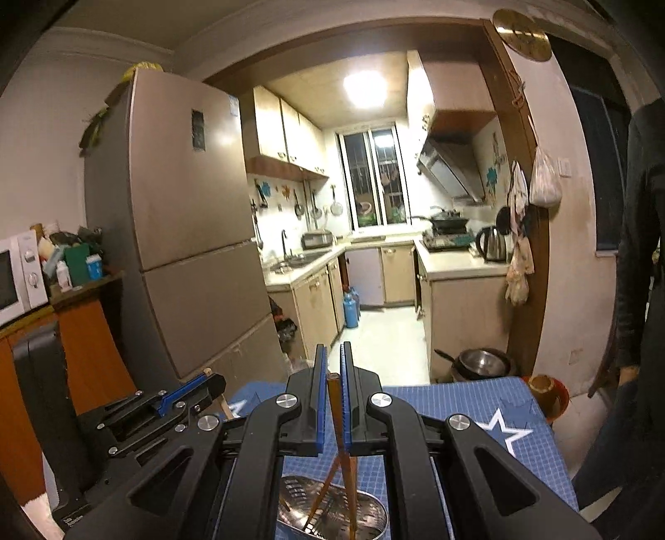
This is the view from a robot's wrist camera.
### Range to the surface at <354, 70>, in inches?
It's 60 in away.

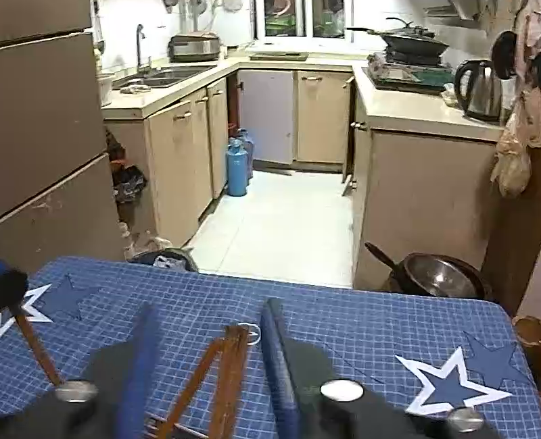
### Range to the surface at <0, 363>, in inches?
It's 18 in away.

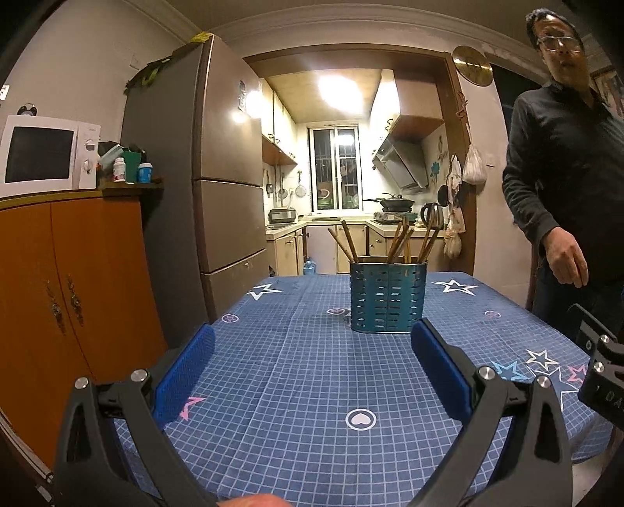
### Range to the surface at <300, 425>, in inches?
It's 9 in away.

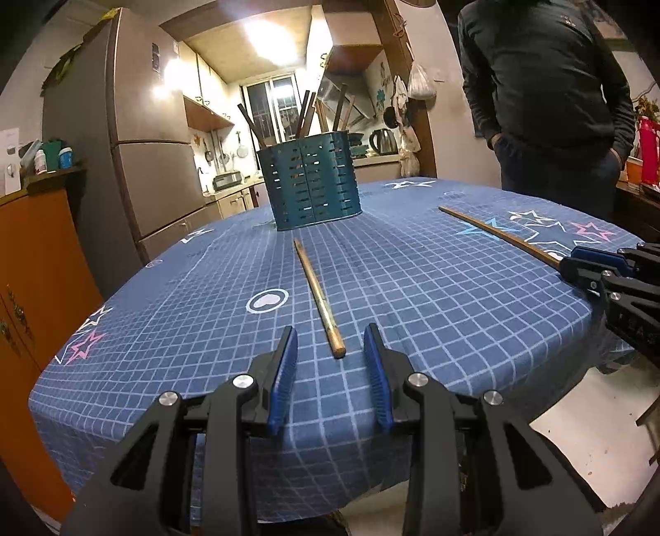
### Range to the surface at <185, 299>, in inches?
It's 9 in away.

